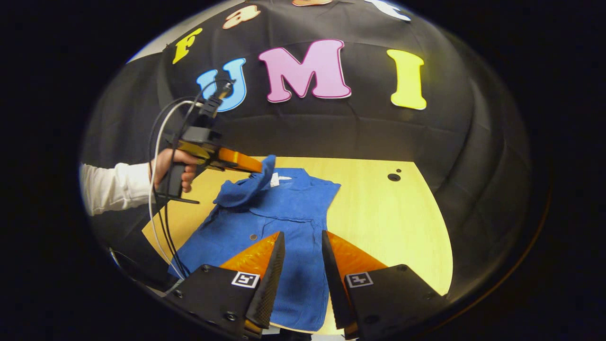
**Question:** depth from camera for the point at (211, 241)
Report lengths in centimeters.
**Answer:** I'd say 32.8 centimeters.

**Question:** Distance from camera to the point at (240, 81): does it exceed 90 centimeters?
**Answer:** no

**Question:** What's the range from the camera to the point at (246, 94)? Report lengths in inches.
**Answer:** Roughly 23.7 inches from the viewpoint.

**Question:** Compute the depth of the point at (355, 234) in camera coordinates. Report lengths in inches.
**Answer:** Roughly 13.3 inches.

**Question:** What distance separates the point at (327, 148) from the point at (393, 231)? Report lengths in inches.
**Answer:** It's about 20.0 inches.

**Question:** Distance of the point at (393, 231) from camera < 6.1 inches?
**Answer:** no

